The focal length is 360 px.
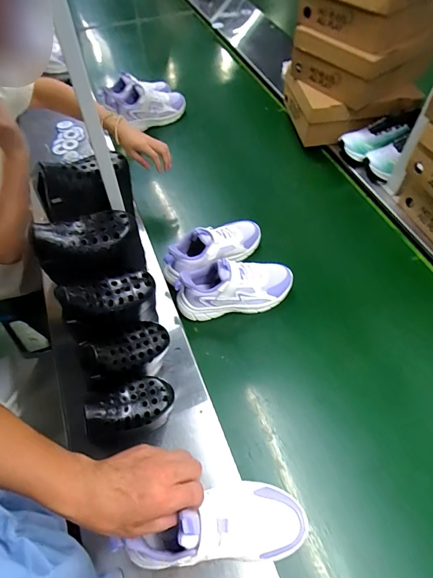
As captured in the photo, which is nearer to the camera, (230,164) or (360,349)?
(360,349)

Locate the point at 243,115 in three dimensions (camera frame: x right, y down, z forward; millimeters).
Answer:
(83, -538, 1109)

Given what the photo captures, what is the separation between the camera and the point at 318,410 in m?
0.652

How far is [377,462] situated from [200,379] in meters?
0.325

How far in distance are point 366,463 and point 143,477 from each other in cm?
40.1

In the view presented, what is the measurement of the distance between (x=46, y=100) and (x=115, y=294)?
0.554 meters

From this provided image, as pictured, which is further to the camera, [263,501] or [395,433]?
[395,433]

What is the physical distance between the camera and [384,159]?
2.846ft

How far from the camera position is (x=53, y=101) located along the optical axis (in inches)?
30.94

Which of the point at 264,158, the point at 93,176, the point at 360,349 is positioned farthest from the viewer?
the point at 264,158

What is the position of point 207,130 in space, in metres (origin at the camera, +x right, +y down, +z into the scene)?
(-0.028, -0.473, 1.068)

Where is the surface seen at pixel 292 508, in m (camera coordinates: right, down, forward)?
(0.102, 0.295, 0.483)

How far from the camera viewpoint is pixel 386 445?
1.998 feet

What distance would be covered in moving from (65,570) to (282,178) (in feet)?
3.208

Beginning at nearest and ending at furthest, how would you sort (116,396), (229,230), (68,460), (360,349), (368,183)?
(68,460) → (116,396) → (360,349) → (229,230) → (368,183)

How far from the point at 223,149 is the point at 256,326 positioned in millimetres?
613

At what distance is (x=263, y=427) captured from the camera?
1.988ft

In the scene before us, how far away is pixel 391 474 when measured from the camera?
58.0cm

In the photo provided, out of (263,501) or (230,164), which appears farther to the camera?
(230,164)

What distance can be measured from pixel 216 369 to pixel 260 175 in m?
0.639

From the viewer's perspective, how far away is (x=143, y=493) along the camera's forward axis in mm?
365

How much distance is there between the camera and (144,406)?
482 mm

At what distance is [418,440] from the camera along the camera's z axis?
1.988ft
